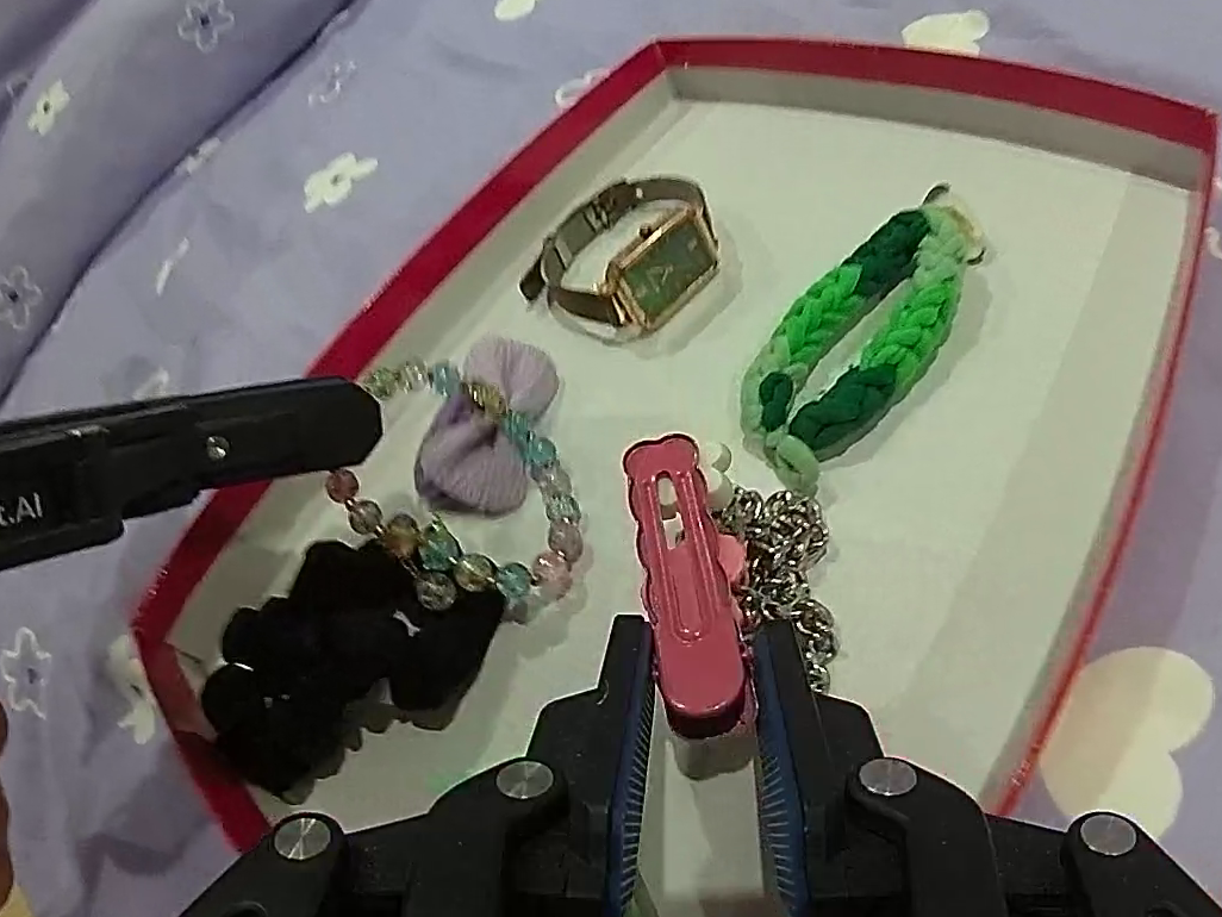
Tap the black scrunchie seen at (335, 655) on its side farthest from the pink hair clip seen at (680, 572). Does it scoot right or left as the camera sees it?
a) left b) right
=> b) right
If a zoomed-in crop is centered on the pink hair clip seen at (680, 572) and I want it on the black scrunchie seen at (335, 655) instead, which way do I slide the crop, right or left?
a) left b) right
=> a) left
